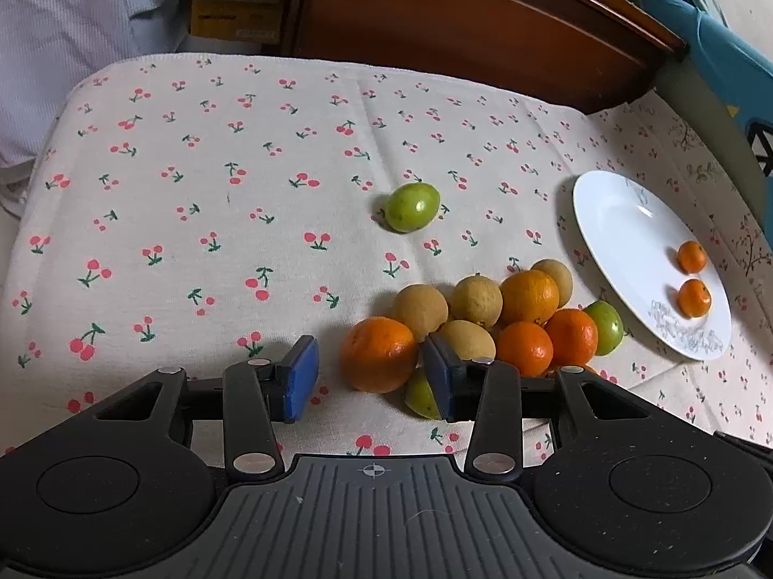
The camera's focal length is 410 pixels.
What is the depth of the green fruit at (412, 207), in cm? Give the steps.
True size ≈ 3.2 cm
Edges: (385, 207), (439, 207)
Apparent size = 439 − 385 = 54 px
Depth = focal length × true size ÷ apparent size = 410 × 3.2 ÷ 54 = 24.3 cm
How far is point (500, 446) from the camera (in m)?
0.065
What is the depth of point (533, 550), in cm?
4.0
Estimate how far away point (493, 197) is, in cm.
28.7
